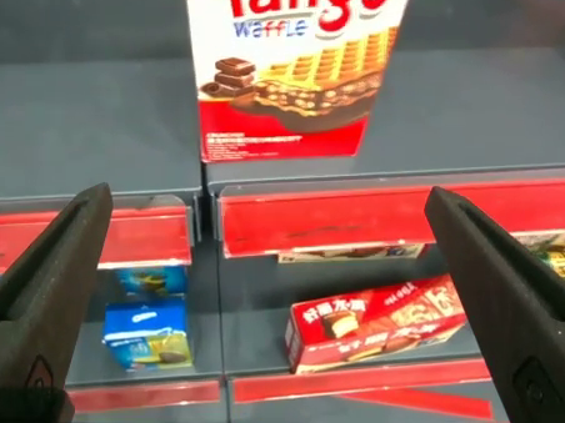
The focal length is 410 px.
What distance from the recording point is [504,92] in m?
0.309

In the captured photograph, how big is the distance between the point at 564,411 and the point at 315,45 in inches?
6.49

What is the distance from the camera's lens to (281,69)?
0.199 m

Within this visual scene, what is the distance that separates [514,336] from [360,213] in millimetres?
166

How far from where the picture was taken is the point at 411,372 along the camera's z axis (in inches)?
23.37

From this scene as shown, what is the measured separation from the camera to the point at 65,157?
0.799 feet

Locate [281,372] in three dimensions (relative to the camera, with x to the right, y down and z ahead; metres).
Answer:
(-0.002, 0.225, 0.571)

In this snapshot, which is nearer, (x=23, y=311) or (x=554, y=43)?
(x=23, y=311)

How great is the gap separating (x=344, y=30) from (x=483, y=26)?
0.235m

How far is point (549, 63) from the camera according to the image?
0.335 meters

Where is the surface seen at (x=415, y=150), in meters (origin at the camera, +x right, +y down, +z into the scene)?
(0.084, -0.039, 0.268)

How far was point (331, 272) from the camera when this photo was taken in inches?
26.24

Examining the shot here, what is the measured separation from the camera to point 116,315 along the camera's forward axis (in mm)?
466

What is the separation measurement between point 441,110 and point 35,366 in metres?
0.288

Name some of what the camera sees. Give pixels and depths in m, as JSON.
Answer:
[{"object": "wafer box", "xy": [289, 68], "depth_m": 0.199}]

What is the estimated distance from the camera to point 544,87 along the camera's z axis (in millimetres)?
316

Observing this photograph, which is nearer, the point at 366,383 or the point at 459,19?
the point at 459,19
